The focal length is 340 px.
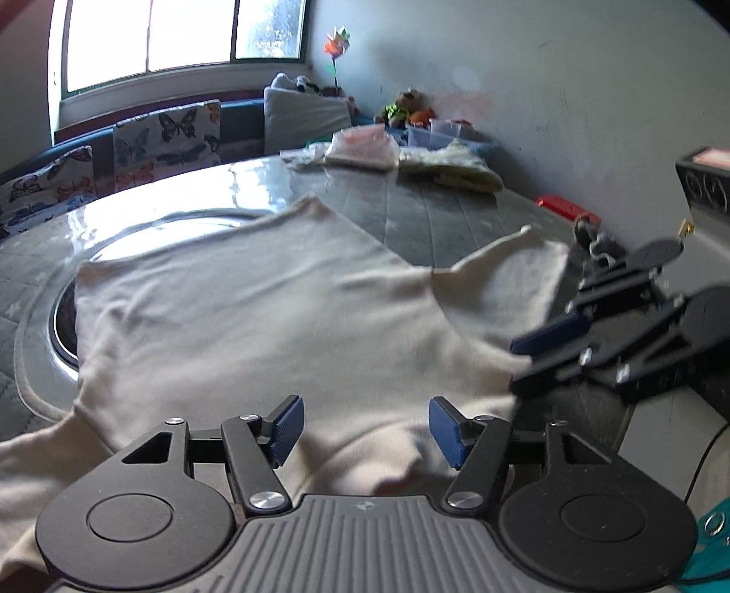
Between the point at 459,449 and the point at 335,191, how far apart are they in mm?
432

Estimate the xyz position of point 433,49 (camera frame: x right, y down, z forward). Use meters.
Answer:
(0.392, -1.631, 1.528)

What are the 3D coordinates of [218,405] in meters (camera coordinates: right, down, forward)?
(-0.082, 0.047, 0.170)

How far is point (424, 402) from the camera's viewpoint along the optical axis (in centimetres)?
18.5

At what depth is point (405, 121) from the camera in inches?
72.41

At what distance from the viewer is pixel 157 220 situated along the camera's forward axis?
0.358 metres

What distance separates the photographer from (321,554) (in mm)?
45

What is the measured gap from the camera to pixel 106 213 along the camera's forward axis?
372 millimetres

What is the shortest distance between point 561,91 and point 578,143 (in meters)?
0.276

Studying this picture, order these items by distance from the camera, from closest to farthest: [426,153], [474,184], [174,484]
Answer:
[174,484], [474,184], [426,153]

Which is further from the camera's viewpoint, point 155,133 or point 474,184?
point 155,133

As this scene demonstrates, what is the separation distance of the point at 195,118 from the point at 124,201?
141.6 cm

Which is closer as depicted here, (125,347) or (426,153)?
(125,347)

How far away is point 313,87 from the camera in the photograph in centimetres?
183.3

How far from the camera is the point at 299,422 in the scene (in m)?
0.127

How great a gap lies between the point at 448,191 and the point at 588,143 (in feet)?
4.204

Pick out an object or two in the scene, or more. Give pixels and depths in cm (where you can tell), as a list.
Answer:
- round metal ring (182, 224)
- butterfly-print sofa (164, 137): 130.6 cm
- grey appliance (707, 205)

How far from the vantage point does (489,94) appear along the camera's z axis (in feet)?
4.741
